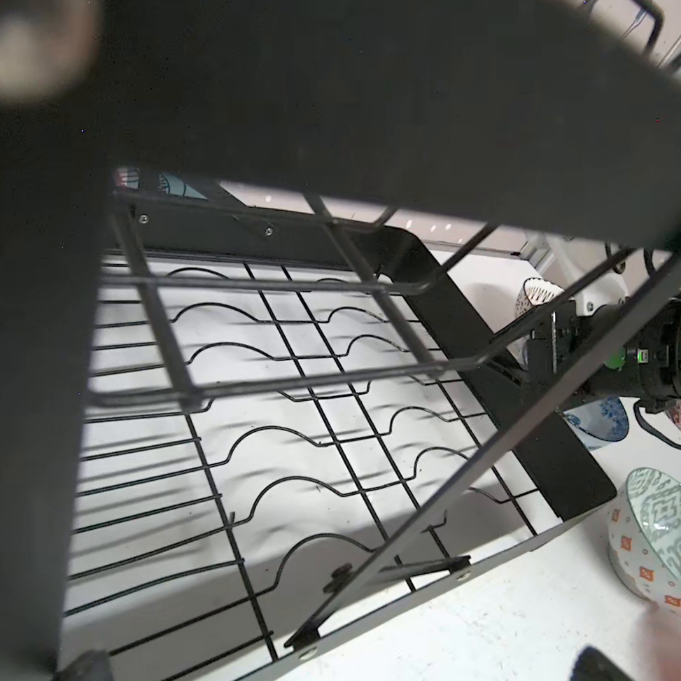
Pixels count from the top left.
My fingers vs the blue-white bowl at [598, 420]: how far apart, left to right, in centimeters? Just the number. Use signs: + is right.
+25.0
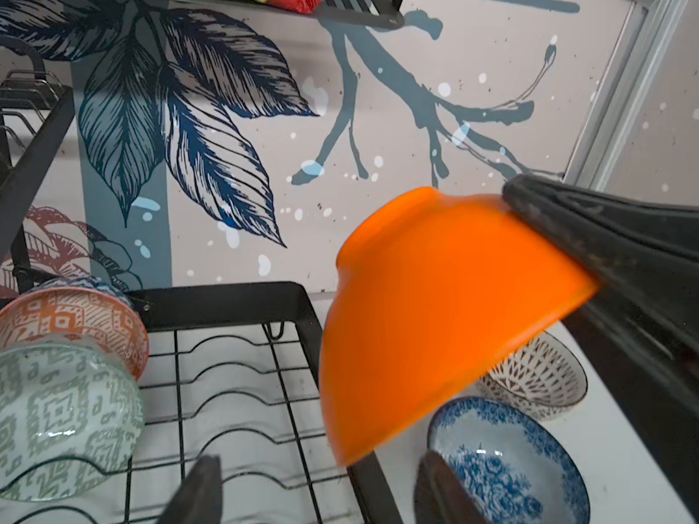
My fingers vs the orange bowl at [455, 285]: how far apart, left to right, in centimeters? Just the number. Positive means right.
+3.7
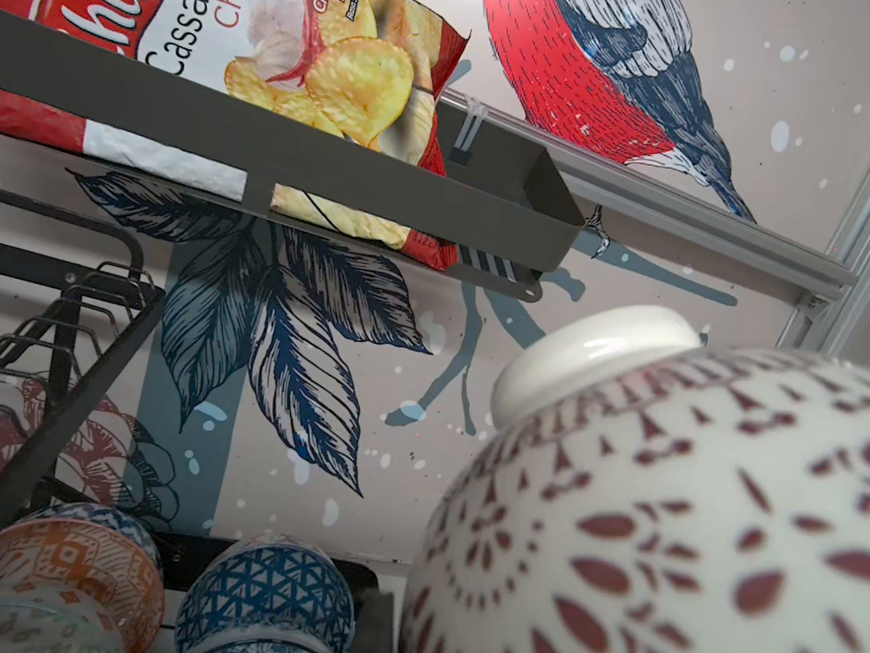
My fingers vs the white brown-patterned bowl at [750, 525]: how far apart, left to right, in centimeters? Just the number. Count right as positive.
+3.5
